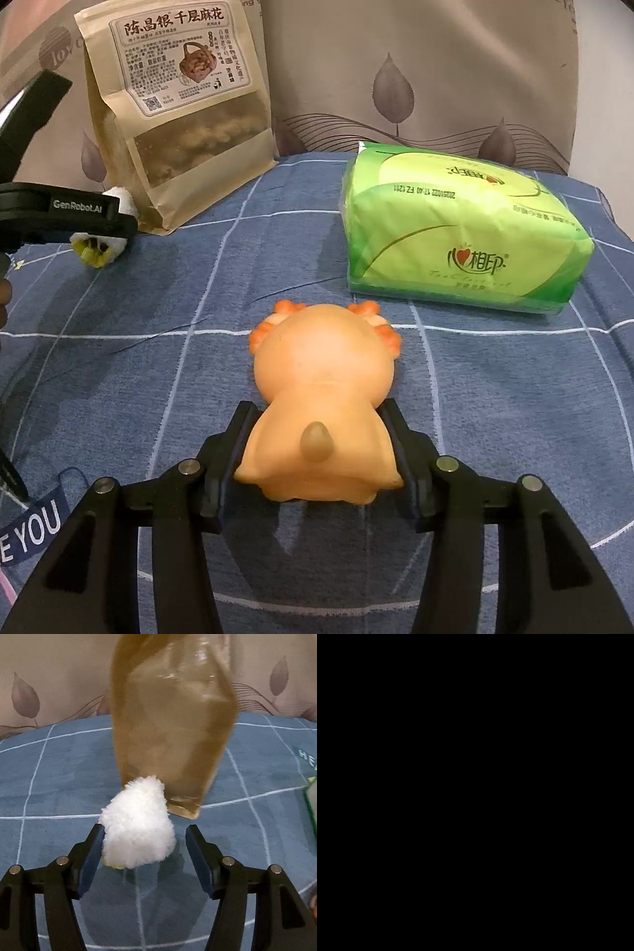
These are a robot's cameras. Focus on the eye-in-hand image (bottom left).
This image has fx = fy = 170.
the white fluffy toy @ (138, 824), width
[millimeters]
46mm.
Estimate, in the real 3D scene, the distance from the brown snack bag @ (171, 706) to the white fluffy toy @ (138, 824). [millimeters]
74mm.
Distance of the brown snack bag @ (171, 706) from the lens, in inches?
2.9in.
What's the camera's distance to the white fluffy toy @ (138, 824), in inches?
4.3in.
